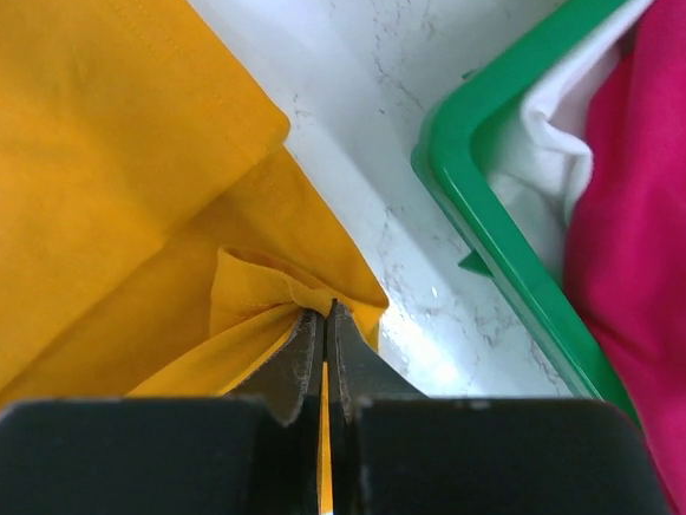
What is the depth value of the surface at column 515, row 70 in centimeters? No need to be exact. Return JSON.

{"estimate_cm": 13}

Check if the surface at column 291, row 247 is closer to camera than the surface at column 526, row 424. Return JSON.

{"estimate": false}

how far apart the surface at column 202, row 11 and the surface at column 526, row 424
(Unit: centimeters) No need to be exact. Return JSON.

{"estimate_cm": 18}

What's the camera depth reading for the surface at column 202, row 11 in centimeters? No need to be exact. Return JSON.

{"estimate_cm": 17}

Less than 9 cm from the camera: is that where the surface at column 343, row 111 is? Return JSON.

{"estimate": false}

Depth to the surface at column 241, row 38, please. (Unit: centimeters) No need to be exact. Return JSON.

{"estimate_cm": 17}

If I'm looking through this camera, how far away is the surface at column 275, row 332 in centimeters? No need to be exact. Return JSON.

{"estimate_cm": 16}

